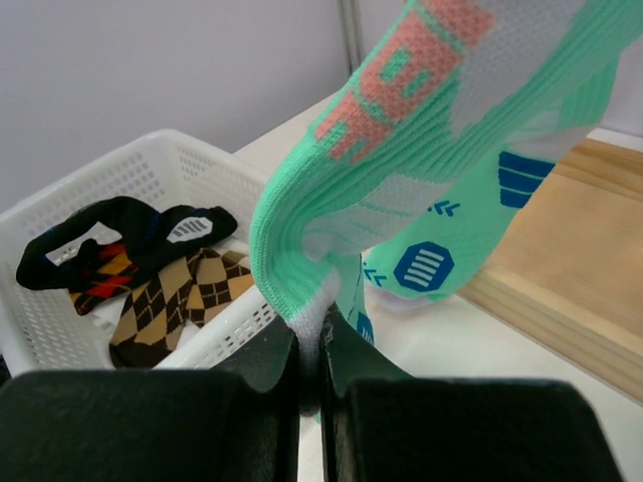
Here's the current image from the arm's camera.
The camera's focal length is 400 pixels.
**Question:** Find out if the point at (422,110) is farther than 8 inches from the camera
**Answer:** no

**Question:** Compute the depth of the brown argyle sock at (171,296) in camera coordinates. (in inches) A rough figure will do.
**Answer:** 16 inches

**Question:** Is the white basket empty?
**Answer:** No, it has socks in it.

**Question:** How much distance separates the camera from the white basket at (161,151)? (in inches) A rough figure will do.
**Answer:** 21 inches

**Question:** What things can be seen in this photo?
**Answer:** A black gripper holding a mint green knitted sock, a white plastic basket with dark patterned socks in it, and a wooden board or tray on a white surface.

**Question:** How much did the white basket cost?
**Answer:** The photo can't tell us what the basket cost.

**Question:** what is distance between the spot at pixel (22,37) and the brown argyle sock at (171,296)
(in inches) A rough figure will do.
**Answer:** 15 inches

